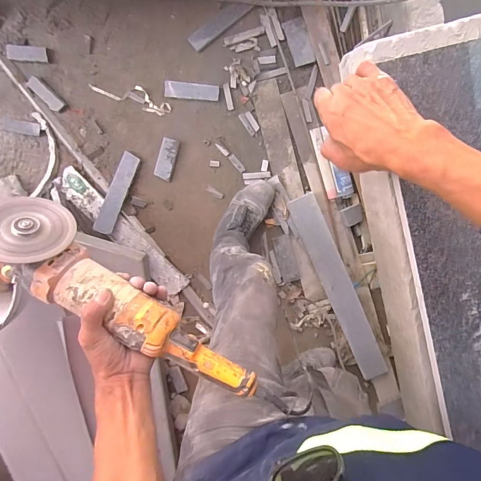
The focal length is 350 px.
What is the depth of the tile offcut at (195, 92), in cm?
111.9
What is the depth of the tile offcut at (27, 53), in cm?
104.0
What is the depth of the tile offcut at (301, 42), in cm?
110.2
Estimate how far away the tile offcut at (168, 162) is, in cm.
113.8
